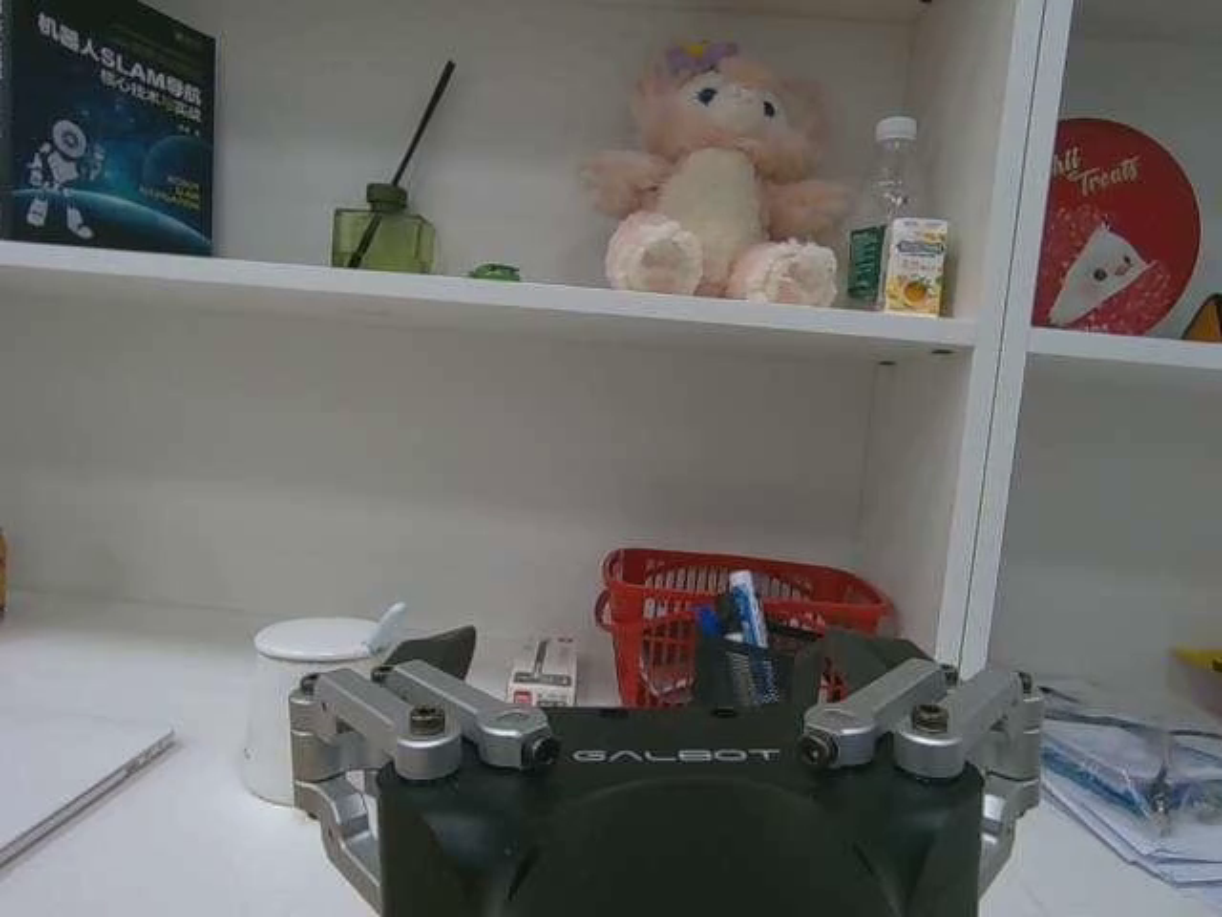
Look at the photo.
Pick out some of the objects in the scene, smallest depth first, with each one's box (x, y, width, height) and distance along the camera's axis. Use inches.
1. white ceramic mug: [242, 617, 140, 189], 17.6 in
2. black mesh pen holder: [693, 625, 132, 82], 20.1 in
3. clear plastic bag: [1041, 682, 181, 155], 21.1 in
4. yellow juice carton: [882, 218, 67, 99], 22.2 in
5. clear plastic bottle: [846, 117, 76, 192], 24.1 in
6. red plastic basket: [594, 548, 298, 159], 24.2 in
7. pink plush toy: [584, 44, 264, 262], 25.3 in
8. small white box: [506, 638, 71, 69], 25.6 in
9. dark blue book: [0, 0, 216, 256], 26.4 in
10. green glass bottle: [332, 183, 103, 90], 28.9 in

